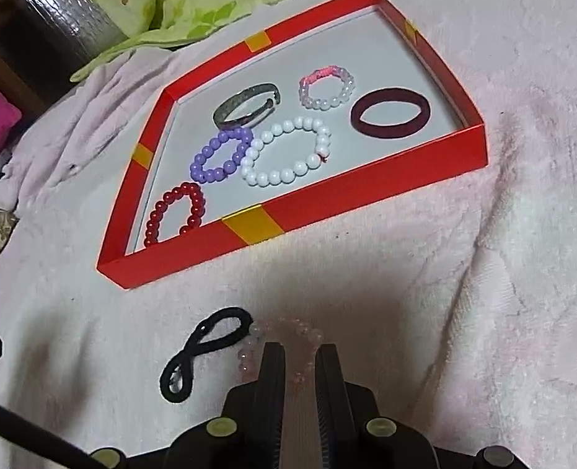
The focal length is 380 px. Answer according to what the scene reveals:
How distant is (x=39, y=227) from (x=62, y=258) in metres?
0.187

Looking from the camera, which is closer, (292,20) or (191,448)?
(191,448)

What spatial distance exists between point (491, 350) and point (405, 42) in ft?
0.858

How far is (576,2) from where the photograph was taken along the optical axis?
0.231 meters

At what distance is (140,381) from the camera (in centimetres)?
21.7

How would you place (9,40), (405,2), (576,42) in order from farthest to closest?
(9,40) > (405,2) > (576,42)

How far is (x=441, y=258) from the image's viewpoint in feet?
0.559

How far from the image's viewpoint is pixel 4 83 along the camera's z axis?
2.420 feet

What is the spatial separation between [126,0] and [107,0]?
0.059m

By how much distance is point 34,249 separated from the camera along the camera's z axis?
45.0cm

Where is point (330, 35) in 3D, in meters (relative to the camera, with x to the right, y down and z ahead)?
(0.041, -0.201, 0.346)

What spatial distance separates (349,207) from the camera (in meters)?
0.209

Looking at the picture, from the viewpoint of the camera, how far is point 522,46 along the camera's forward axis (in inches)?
9.05

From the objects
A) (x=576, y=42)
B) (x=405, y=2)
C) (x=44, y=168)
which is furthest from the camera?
(x=44, y=168)

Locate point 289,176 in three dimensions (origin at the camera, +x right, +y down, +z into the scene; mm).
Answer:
(0, -37, 242)

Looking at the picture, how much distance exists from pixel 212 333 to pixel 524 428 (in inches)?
6.54

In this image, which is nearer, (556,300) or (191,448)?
(191,448)

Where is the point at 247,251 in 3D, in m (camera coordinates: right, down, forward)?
(-0.025, 0.010, 0.231)

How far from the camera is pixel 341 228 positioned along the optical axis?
0.681ft

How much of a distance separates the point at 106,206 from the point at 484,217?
0.365 m

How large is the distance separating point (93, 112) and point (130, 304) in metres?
0.438

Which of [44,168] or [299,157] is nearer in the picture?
[299,157]

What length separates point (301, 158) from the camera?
0.826ft
